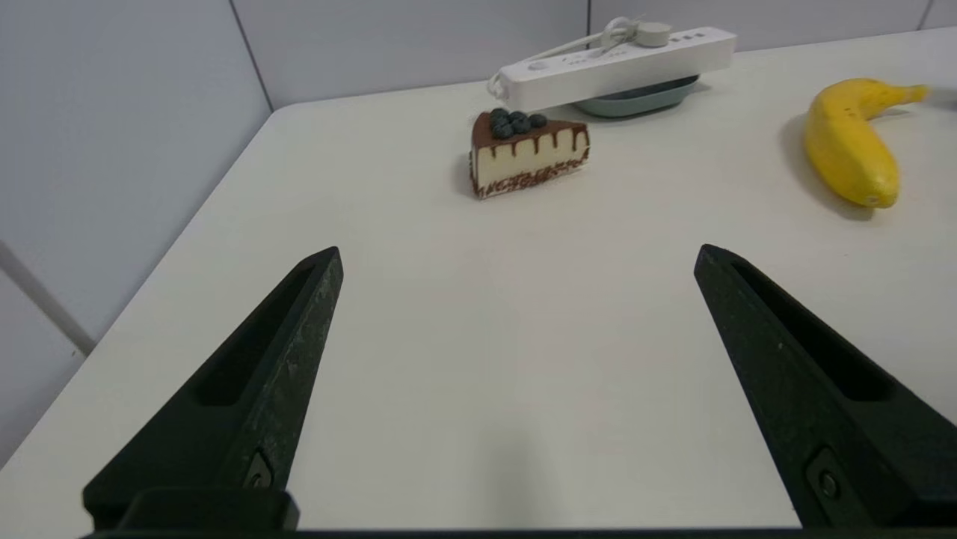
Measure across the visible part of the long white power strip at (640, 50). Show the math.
Real size ≈ 24.3 cm
Edge pixels: (489, 84), (727, 31)
Size in pixels = sqrt((727 - 489)^2 + (84 - 31)^2) = 244 px
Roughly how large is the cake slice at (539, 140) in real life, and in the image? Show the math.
Real size ≈ 9.5 cm
Edge pixels: (470, 158), (586, 129)
Size in pixels = sqrt((586 - 470)^2 + (158 - 129)^2) = 120 px
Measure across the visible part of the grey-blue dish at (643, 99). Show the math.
Real size ≈ 10.8 cm
Edge pixels: (586, 112), (692, 89)
Size in pixels = sqrt((692 - 586)^2 + (112 - 89)^2) = 108 px
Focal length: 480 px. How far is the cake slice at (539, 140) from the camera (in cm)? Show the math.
Distance from the camera = focal length * real size / size in pixels = 480 * 9.5 / 120 = 38.0 cm
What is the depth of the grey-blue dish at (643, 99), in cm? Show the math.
Distance from the camera = focal length * real size / size in pixels = 480 * 10.8 / 108 = 48.0 cm
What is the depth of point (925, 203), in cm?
31.8
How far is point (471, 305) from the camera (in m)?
0.293
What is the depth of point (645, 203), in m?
0.354
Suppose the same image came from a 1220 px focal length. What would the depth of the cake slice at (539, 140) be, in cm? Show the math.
Distance from the camera = focal length * real size / size in pixels = 1220 * 9.5 / 120 = 96.6 cm
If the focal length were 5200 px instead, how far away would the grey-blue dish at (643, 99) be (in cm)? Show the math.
Distance from the camera = focal length * real size / size in pixels = 5200 * 10.8 / 108 = 520.0 cm
